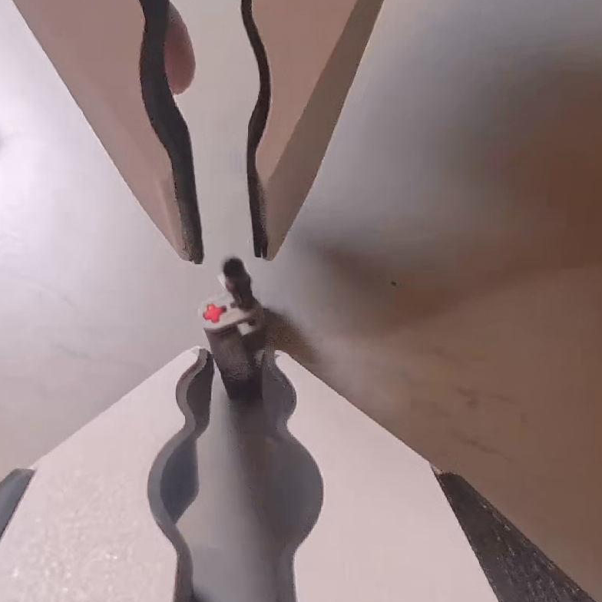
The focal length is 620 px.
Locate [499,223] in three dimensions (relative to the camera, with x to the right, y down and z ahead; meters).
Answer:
(0.049, -0.017, 0.173)

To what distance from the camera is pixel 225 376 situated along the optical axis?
0.491 feet

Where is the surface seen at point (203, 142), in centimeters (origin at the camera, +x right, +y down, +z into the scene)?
(-3.1, -4.4, 19.3)

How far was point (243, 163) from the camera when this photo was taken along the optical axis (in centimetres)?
18.8

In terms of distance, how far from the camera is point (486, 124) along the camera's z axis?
0.616ft

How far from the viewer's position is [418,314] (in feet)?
0.53

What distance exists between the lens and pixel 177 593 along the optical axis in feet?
0.23

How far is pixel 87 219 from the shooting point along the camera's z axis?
18.3cm

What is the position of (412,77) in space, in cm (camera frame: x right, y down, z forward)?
(3.0, -6.0, 19.7)

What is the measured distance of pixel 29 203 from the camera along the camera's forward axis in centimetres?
18.8

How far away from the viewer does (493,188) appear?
17.8cm

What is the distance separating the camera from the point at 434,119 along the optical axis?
0.19m
